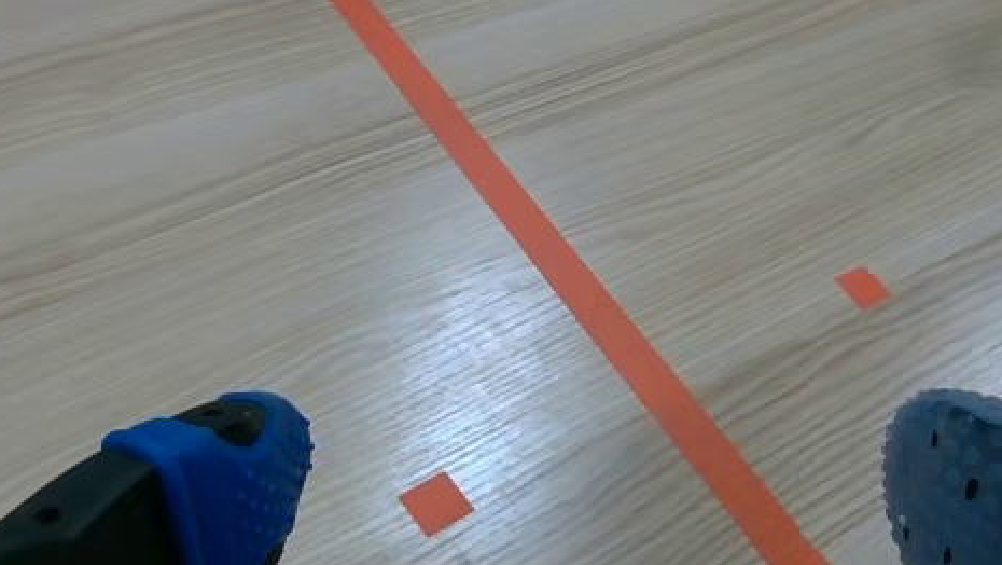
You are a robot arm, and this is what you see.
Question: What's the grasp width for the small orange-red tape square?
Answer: 2.0 centimetres

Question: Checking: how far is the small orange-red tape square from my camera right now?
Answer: 30.8 centimetres

